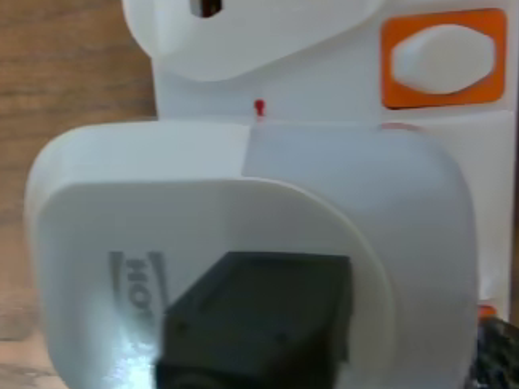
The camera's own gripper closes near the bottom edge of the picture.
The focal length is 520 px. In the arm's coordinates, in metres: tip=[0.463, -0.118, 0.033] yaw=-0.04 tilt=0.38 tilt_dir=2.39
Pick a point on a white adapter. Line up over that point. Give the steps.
White adapter: pixel (412, 257)
Spot straight below the gripper: (238, 297)
Gap right in the picture ≈ 0.034 m
Gap up in the picture ≈ 0.032 m
Picture right, in the arm's axes = (cos(yaw), sin(yaw)) = (cos(-0.04), sin(-0.04)) = (0.999, -0.040)
Picture up, in the arm's axes = (-sin(yaw), cos(yaw)) = (0.040, 0.999)
Move = gap right * picture right + gap up * picture up = 0.034 * (0.999, -0.040) + 0.032 * (0.040, 0.999) = (0.035, 0.031) m
Target = tip + move = (0.463, -0.118) + (0.035, 0.031) = (0.498, -0.087) m
Distance to move = sqrt(0.035^2 + 0.031^2) = 0.047 m
Lined up to begin with (within 0.02 m)? 0.047 >= 0.02, so no
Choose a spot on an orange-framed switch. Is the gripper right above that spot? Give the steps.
Orange-framed switch: pixel (444, 58)
Spot straight below the gripper: (238, 297)
Gap right in the picture ≈ 0.040 m
Gap up in the picture ≈ 0.058 m
Picture right, in the arm's axes = (cos(yaw), sin(yaw)) = (cos(-0.04), sin(-0.04)) = (0.999, -0.040)
Picture up, in the arm's axes = (-sin(yaw), cos(yaw)) = (0.040, 0.999)
Move = gap right * picture right + gap up * picture up = 0.040 * (0.999, -0.040) + 0.058 * (0.040, 0.999) = (0.042, 0.056) m
Target = tip + move = (0.463, -0.118) + (0.042, 0.056) = (0.505, -0.062) m
Distance to move = sqrt(0.042^2 + 0.056^2) = 0.070 m
Lined up (within 0.02 m)? 0.070 >= 0.02, so no
